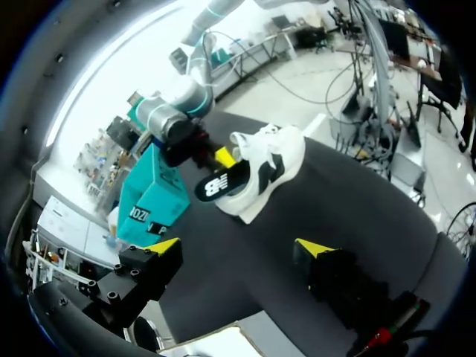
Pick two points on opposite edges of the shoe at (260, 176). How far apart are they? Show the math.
True size ~ 24.1 cm
Endpoints: (249, 223), (272, 126)
Size in pixels = sqrt((272 - 249)**2 + (223 - 126)**2) = 100 px
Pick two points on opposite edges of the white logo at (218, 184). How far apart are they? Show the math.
True size ~ 4.6 cm
Endpoints: (206, 191), (227, 179)
Size in pixels = sqrt((227 - 206)**2 + (191 - 179)**2) = 24 px
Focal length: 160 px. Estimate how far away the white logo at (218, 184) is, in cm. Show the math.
Depth = focal length * true size / size in pixels = 160 * 4.6 / 24 = 30.7 cm
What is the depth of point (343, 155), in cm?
32.1
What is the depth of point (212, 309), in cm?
28.3
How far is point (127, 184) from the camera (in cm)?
71.0
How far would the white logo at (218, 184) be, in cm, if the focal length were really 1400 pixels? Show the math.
Depth = focal length * true size / size in pixels = 1400 * 4.6 / 24 = 268.3 cm
